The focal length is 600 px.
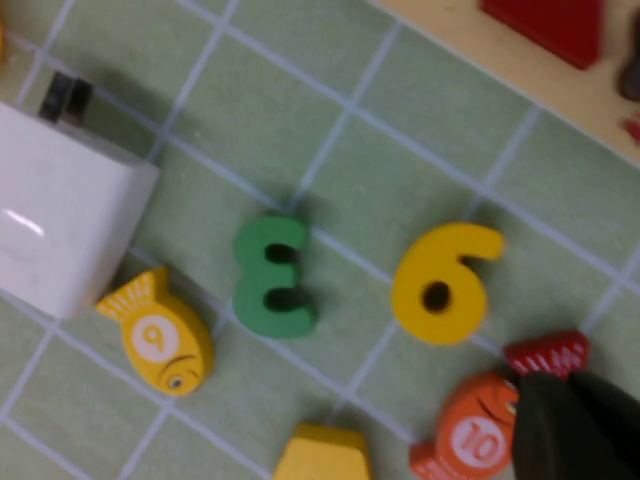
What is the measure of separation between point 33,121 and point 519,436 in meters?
0.155

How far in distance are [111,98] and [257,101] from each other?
5.0cm

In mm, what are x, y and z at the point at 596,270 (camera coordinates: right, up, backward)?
(88, -7, -188)

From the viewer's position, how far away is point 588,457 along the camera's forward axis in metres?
0.082

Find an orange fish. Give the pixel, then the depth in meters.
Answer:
(465, 440), 0.192 meters

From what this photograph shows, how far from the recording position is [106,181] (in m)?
0.178

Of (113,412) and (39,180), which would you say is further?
(113,412)

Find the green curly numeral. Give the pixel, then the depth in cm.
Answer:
(272, 277), 19.0 cm

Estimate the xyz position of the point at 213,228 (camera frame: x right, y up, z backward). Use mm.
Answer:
(-33, 6, -203)

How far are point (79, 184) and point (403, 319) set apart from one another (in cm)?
10.5

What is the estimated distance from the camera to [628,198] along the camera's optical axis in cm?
18.4

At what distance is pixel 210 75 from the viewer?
0.198 m

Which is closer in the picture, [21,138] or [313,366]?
[21,138]

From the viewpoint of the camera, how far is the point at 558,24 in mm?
175

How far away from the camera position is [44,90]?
0.680 feet

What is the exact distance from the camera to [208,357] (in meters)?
0.202

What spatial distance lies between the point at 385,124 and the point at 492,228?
0.154ft

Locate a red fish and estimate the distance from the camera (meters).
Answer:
(545,352), 0.188 meters

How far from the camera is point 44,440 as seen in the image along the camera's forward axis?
224 mm
